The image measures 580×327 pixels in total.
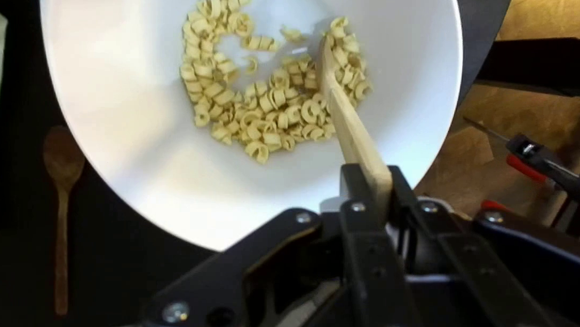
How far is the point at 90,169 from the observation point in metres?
0.433

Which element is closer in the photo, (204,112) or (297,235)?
(297,235)

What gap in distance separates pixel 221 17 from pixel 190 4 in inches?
1.21

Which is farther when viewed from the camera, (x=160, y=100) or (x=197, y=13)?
(x=197, y=13)

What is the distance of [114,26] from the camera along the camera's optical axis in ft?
0.881

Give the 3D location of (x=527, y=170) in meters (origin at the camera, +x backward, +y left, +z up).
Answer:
(-0.487, -0.302, -0.009)

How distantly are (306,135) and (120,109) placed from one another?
0.571ft

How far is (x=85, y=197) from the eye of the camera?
0.441 m

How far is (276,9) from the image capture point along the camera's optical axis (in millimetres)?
364

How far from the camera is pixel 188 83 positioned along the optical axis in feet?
1.174

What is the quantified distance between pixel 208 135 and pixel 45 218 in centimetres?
22.6

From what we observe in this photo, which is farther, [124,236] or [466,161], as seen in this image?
[466,161]

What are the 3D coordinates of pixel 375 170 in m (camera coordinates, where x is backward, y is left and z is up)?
(-0.156, -0.034, -0.003)

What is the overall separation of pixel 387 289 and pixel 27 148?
449 mm

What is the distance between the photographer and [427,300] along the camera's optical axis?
89 millimetres

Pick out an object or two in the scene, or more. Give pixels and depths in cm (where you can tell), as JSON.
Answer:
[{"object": "wooden utensil", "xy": [351, 124]}, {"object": "wooden spoon", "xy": [62, 188], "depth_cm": 43.0}]

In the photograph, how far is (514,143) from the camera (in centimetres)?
42.8

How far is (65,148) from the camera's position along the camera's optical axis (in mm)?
417
